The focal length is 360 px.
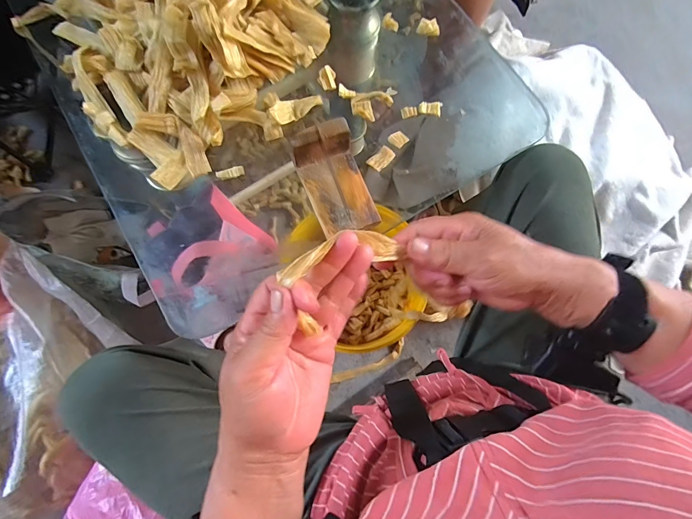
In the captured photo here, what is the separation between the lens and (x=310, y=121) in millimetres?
903

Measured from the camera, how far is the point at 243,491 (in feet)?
0.717

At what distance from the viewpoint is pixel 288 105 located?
417 mm

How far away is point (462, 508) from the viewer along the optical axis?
21.9cm

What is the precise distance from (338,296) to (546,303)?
16.1 cm

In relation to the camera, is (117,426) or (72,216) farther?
(72,216)

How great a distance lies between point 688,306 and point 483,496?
0.640ft

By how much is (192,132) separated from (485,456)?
414 millimetres

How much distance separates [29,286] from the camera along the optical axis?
2.264 feet

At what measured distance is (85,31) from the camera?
17.49 inches

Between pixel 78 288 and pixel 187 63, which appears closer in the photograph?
pixel 187 63

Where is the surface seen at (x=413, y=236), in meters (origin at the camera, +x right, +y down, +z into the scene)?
(0.052, -0.018, 0.280)

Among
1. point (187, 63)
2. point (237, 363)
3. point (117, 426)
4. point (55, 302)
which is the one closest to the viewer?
point (237, 363)

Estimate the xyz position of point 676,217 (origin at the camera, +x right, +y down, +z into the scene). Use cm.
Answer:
(67.2, -8.6, 73.5)

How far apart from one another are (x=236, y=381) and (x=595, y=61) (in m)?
0.993

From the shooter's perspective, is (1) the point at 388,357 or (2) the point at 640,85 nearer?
(1) the point at 388,357

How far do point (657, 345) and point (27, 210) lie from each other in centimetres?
88.0

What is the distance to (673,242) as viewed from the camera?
0.723m

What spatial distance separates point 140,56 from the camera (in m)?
0.420

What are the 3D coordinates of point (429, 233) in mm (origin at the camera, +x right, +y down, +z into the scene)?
(64, -20, 278)

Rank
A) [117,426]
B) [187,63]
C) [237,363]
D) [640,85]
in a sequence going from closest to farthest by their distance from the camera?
[237,363]
[117,426]
[187,63]
[640,85]

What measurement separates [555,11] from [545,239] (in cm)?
97.8

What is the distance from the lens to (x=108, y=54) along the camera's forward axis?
427 millimetres
